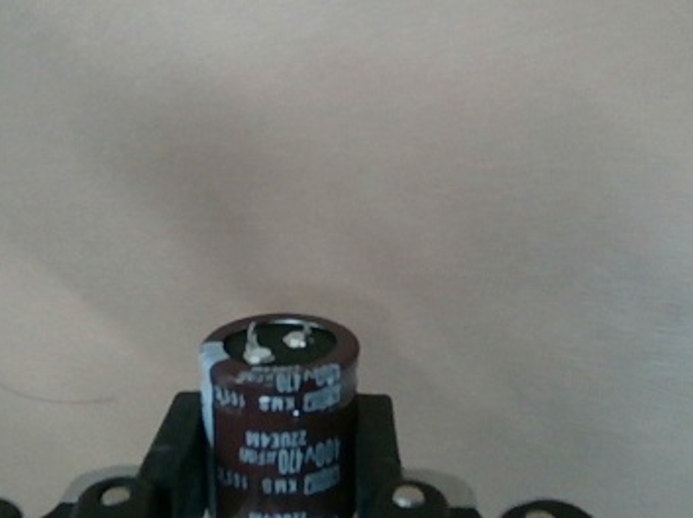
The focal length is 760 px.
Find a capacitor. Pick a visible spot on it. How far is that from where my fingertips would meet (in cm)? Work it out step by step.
Where the fingertips would meet: at (280, 464), depth ≈ 16.4 cm
Capacitor: at (279, 369), depth ≈ 13.1 cm
Ahead = object depth - fingertip depth = 13.1 - 16.4 = -3.3 cm
Right of the fingertips ≈ 0.2 cm
Down from the fingertips ≈ -2.9 cm
Total distance = sqrt(ahead^2 + right^2 + down^2) = sqrt((-3.3)^2 + 0.2^2 + (-2.9)^2) = 4.4 cm
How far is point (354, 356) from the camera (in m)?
0.140
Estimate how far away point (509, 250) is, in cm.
19.9
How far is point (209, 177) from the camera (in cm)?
19.8
